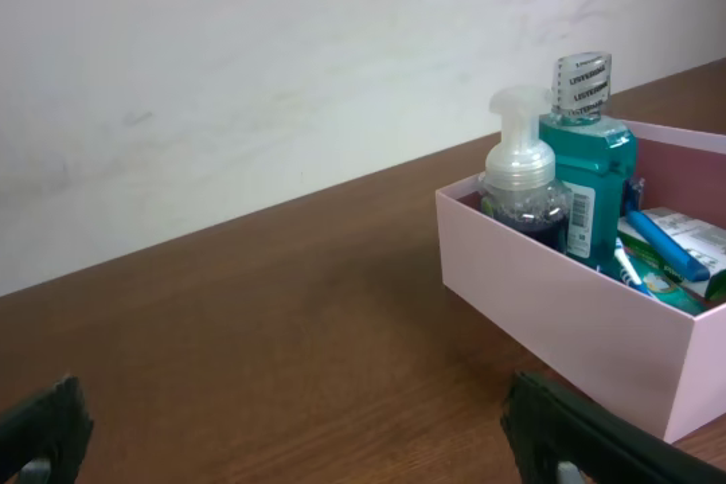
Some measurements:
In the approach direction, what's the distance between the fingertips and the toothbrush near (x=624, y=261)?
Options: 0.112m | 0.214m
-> 0.214m
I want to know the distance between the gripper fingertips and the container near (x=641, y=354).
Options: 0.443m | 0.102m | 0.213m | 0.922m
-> 0.213m
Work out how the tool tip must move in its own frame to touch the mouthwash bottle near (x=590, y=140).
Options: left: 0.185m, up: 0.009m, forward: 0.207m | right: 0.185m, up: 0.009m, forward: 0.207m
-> right: 0.185m, up: 0.009m, forward: 0.207m
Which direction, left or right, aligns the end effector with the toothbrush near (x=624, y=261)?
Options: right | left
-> right
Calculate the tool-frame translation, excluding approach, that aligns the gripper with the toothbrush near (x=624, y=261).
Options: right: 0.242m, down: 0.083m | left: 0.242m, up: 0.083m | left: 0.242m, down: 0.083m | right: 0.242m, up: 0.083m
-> right: 0.242m, down: 0.083m
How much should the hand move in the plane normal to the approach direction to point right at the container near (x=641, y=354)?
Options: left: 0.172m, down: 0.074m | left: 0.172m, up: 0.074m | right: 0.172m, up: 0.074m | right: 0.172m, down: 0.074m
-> right: 0.172m, down: 0.074m
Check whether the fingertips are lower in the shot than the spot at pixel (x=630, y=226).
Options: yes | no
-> yes
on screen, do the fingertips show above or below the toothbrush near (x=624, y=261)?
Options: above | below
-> below
